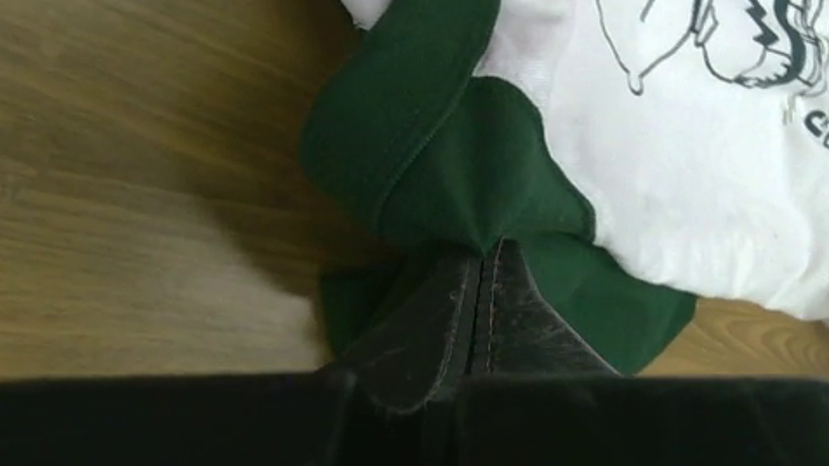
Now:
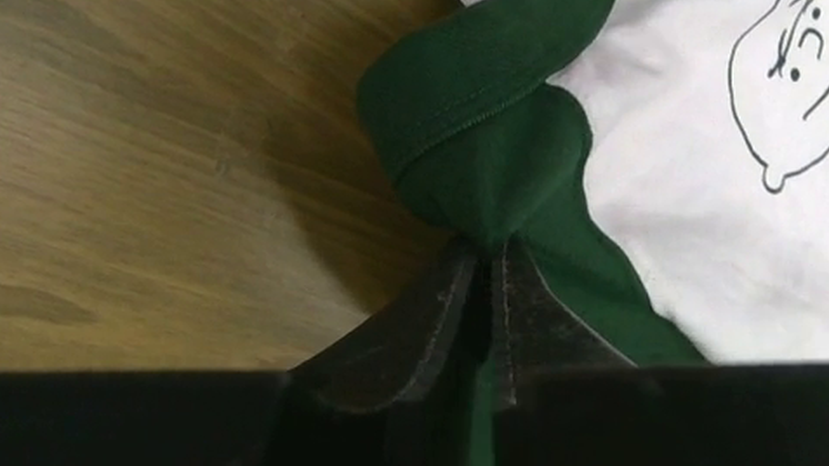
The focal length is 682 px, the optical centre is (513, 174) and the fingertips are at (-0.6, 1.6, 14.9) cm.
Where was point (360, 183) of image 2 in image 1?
[173, 184]
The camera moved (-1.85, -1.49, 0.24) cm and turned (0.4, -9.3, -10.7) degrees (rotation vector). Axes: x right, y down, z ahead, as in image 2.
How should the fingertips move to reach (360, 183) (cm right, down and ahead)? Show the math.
Match in image 1: (173, 184)
Lens distortion: small
Without the rotation = (173, 184) rotated by (-0.4, 9.3, 10.7) degrees = (305, 139)
Disparity in x = 305 - 360 = -55 px
Pixels from centre = 305 - 513 = -208 px
Depth = (focal length * move right - pixels from centre * move ahead) / disparity = (682 * (-1.85) - (-208) * 0.24) / (-55) = (-1261.7 - (-49.92)) / (-55) = -1211.78 / (-55) = 22.0 cm
Right of the camera = (x - centre x) * depth / focal length = (360 - 513) * 22.0 / 682 = -4.9 cm
Down from the camera = (y - centre y) * depth / focal length = (183 - 174) * 22.0 / 682 = 0.3 cm
Offset = (right, down, depth) - fingertips = (-4.9, 0.3, 22.0) - (-0.6, 1.6, 14.9) = (-4.3, -1.3, 7.1) cm
Between the fingers? no
